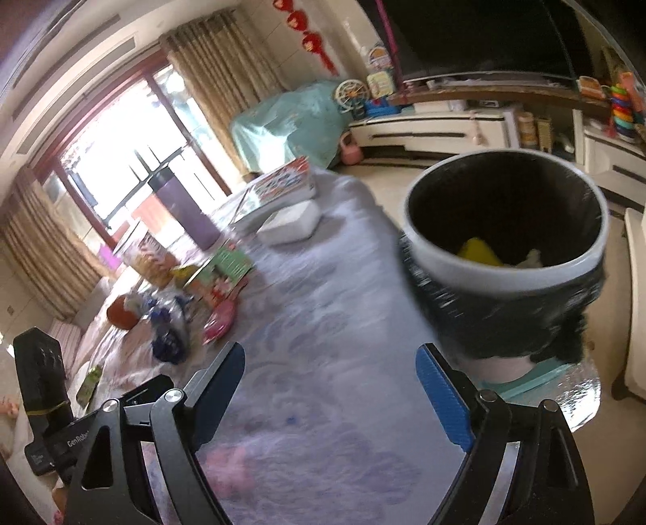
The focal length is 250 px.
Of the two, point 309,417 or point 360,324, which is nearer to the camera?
point 309,417

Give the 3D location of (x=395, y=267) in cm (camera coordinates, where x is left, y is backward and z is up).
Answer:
(-5.3, -18.9, 0.7)

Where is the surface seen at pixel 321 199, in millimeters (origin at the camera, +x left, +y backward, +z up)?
(8, -335, 107)

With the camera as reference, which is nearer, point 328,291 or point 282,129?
point 328,291

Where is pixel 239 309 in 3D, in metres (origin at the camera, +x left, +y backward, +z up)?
(0.091, -0.246, -0.034)

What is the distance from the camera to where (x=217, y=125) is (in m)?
1.753

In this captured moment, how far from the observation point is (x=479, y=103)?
0.818m

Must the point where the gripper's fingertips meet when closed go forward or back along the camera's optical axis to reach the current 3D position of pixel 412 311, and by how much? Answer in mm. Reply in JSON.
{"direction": "forward", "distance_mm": 30}

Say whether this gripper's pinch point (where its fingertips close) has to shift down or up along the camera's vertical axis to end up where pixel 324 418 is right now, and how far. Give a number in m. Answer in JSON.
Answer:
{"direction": "down", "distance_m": 0.048}

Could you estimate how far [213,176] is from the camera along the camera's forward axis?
2058 mm

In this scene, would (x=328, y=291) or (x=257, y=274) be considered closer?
(x=328, y=291)

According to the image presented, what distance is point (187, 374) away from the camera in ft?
0.705

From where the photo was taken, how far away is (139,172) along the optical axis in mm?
2254

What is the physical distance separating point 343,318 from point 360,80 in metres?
1.873

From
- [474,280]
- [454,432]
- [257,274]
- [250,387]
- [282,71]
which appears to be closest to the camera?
[454,432]

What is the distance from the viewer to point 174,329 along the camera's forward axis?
25.0 centimetres

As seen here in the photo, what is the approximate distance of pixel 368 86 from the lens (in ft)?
4.355

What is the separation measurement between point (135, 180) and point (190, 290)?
326.5cm

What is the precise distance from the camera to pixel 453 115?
35.11 inches

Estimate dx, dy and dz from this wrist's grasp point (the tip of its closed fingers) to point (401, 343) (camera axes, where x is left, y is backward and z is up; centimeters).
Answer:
(-4.4, -1.4, -0.4)

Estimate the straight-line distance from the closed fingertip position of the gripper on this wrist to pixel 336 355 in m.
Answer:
0.034

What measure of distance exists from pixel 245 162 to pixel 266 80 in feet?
3.037

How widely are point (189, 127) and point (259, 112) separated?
0.773m

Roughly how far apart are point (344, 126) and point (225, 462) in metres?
1.816

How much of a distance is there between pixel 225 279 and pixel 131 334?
32.6cm

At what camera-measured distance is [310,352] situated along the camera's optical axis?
17.0 centimetres

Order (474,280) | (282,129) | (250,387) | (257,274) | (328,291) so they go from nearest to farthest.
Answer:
(474,280)
(250,387)
(328,291)
(257,274)
(282,129)
